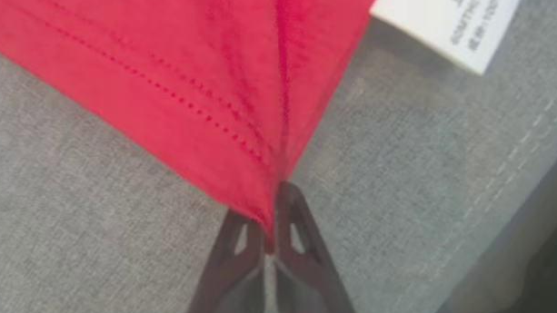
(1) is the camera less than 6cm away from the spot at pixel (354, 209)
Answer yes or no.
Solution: no
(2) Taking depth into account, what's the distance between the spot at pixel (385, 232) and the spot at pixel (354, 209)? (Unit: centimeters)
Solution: 1.1cm
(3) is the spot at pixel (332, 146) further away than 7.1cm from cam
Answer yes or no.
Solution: yes
